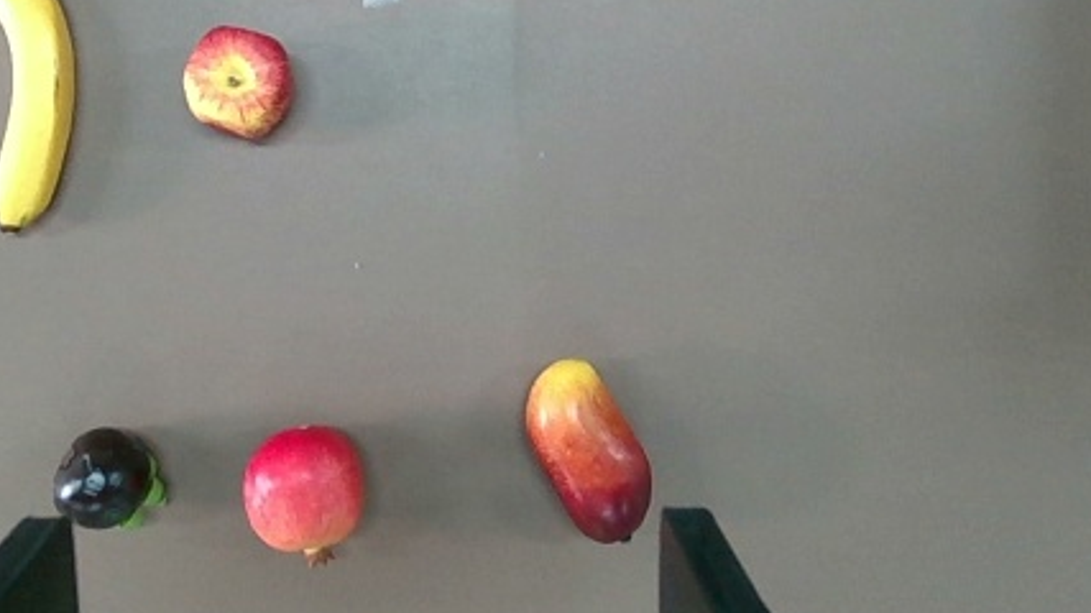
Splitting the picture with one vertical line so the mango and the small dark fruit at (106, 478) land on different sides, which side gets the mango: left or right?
right
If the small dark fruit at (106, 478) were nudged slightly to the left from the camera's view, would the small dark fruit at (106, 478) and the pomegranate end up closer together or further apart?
further apart
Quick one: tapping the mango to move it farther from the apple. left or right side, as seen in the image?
left
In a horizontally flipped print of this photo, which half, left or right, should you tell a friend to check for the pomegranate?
right
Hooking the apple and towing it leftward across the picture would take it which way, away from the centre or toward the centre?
away from the centre
